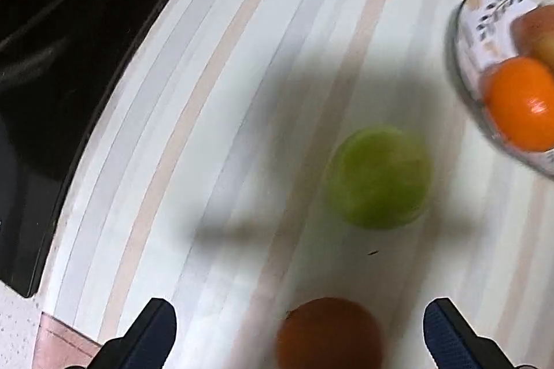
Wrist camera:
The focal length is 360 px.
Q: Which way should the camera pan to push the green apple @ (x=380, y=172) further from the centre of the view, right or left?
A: left
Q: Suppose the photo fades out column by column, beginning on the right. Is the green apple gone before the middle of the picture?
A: yes
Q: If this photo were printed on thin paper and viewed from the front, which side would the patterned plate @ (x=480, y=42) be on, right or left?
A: right
